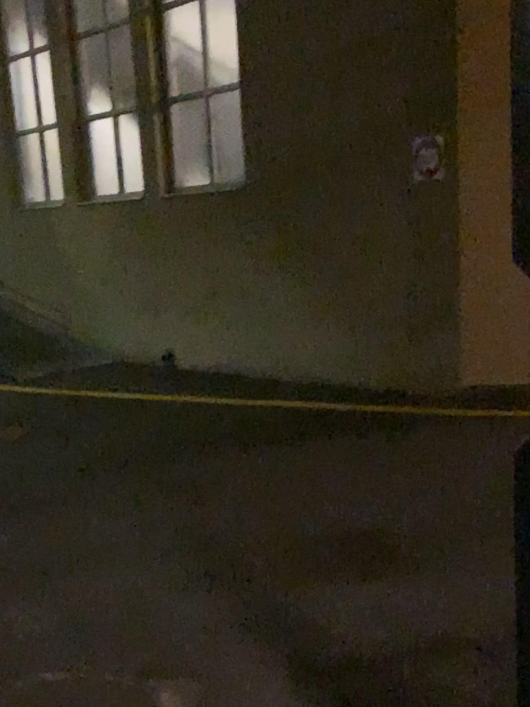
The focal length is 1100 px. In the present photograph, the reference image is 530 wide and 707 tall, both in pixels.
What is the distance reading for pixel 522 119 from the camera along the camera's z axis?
1.96 m

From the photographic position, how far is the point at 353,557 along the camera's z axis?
494 centimetres

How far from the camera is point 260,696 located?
3.43m

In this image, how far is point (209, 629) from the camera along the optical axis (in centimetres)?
407
